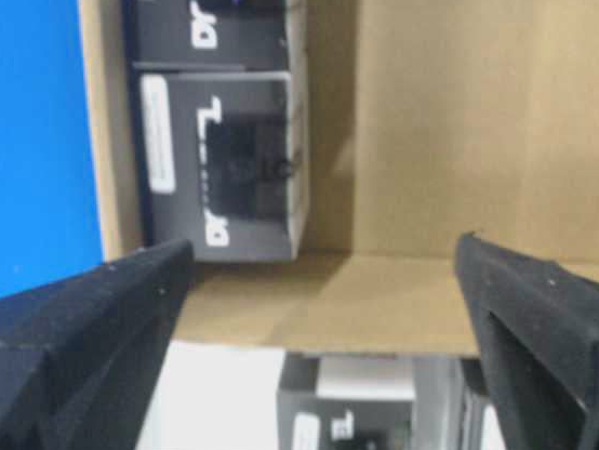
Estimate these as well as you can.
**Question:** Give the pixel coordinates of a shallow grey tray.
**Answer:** I don't see the shallow grey tray anywhere in the frame.

**Question:** Please tell me the depth of the point at [284, 103] as seen from the camera.
**Answer:** Close to 20.9 cm.

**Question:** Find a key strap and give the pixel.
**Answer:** I can't see the key strap here.

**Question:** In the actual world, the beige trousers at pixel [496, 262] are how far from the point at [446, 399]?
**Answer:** No beige trousers in view, so I can't say.

